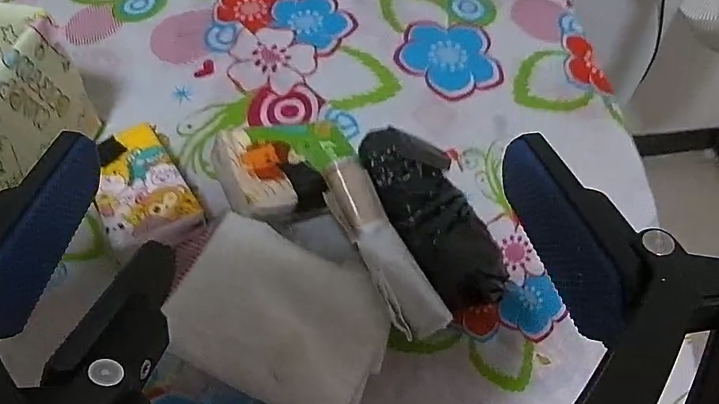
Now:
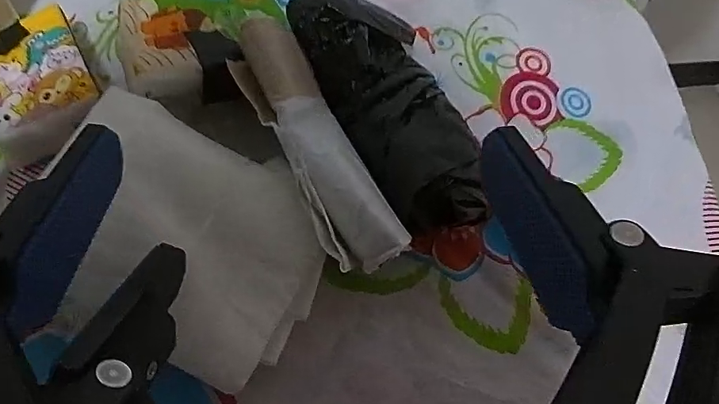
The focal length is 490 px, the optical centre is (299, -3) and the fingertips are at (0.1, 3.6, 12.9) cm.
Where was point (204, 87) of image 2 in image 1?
[296, 208]
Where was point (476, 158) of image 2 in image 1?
[497, 256]
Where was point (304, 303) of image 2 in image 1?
[377, 363]
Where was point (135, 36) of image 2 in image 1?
[239, 166]
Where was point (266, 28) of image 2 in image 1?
[351, 170]
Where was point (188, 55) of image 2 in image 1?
[286, 186]
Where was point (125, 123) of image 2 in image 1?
[246, 243]
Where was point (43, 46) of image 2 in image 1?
[143, 163]
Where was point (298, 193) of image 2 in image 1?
[376, 289]
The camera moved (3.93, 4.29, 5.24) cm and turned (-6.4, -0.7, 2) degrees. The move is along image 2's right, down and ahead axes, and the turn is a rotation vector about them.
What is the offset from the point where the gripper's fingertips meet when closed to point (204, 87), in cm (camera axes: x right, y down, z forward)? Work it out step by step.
In image 1: (296, 208)
Lens distortion: small
With the camera's turn undone = (296, 208) rotated by (6.4, 0.7, -2) degrees = (308, 146)
Parallax in x = 308 − 204 = 104 px
Pixels from centre = 308 − 299 = 9 px
Depth = (focal length × move right − pixels from centre × move ahead) / parallax = (490 × 3.93 − 9 × 5.24) / 104 = (1925.7 − 47.16) / 104 = 1878.54 / 104 = 18.1 cm
Right of the camera = (x − centre x) × depth / focal length = (204 − 299) × 18.1 / 490 = -3.5 cm
Down from the camera = (y − centre y) × depth / focal length = (87 − (-3)) × 18.1 / 490 = 3.3 cm
From the fingertips = (right, down, depth) − fingertips = (-3.5, 3.3, 18.1) − (0.1, 3.6, 12.9) = (-3.6, -0.3, 5.2) cm
Between the fingers? no
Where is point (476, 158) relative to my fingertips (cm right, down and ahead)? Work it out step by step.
In image 1: (497, 256)
Lens distortion: too large to triangulate
Estimated depth ≈ 15.0 cm
Right of the camera ≈ 5.9 cm
Down from the camera ≈ 5.4 cm
From the fingertips = (right, down, depth) − fingertips = (5.9, 5.4, 15.0) − (0.1, 3.6, 12.9) = (5.8, 1.8, 2.1) cm
Between the fingers? no
